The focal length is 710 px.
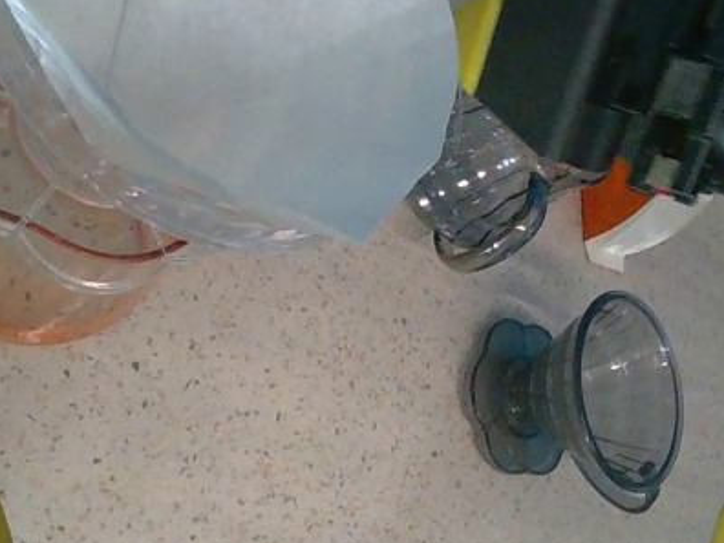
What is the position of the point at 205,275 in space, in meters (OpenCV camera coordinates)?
(-0.070, 0.002, 0.319)

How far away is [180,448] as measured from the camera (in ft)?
0.970

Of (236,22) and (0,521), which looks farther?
(236,22)

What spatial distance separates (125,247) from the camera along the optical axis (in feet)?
0.974

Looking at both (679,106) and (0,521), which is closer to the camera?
(0,521)

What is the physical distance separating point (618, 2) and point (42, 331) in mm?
228

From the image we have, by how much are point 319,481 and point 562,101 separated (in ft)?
0.693

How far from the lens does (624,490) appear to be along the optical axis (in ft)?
1.292

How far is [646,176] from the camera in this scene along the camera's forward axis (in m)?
0.218

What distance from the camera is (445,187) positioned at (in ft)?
1.255

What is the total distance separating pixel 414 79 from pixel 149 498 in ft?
0.672

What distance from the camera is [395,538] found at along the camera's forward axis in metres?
0.363

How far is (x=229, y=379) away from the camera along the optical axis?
31.7cm

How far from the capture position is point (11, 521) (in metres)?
0.249

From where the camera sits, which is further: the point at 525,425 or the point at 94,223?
the point at 525,425

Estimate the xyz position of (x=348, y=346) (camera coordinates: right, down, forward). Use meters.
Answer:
(-0.007, 0.038, 0.365)

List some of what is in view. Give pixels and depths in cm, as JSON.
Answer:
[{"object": "matt white paper filter", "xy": [222, 19], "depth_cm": 14.0}, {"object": "table", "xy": [276, 531], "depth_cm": 31.8}]

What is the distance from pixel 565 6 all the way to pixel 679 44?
0.034 m
